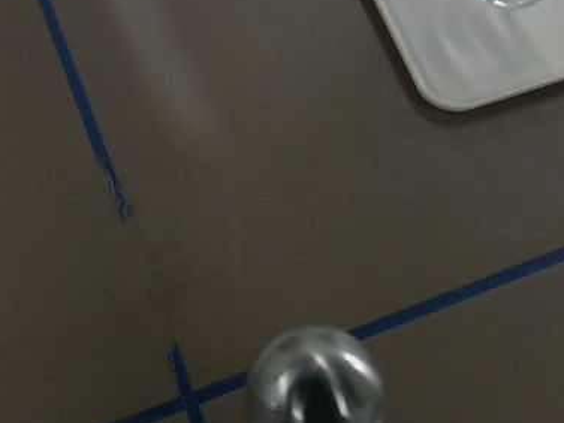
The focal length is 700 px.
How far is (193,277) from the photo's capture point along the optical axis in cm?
50.9

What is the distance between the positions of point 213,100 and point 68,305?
0.196m

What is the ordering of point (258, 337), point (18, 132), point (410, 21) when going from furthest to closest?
1. point (410, 21)
2. point (18, 132)
3. point (258, 337)

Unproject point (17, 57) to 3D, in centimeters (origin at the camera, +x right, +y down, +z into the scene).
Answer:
(-21.9, -12.7, 57.0)

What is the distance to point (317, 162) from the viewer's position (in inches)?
21.36

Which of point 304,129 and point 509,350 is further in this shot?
point 304,129

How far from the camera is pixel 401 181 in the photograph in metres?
0.538

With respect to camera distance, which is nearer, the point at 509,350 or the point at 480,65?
the point at 509,350

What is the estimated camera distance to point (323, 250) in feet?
1.699

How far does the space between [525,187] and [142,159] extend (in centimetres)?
29.5

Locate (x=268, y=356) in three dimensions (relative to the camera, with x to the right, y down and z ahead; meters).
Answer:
(-0.003, 0.031, 0.151)

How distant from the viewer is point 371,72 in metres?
0.571

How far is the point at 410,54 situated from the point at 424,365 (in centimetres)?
24.9

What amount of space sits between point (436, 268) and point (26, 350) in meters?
0.302

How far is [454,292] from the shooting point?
51.0 cm

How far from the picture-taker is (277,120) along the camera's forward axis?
554mm

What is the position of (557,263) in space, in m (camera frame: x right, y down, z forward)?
(0.202, 0.039, 0.519)

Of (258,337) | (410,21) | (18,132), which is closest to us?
(258,337)

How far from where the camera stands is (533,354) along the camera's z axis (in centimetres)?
49.5

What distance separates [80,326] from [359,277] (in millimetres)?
206

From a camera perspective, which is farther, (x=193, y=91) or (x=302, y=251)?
(x=193, y=91)

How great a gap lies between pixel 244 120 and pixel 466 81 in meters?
0.182

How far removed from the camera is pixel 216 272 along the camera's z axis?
1.673 feet
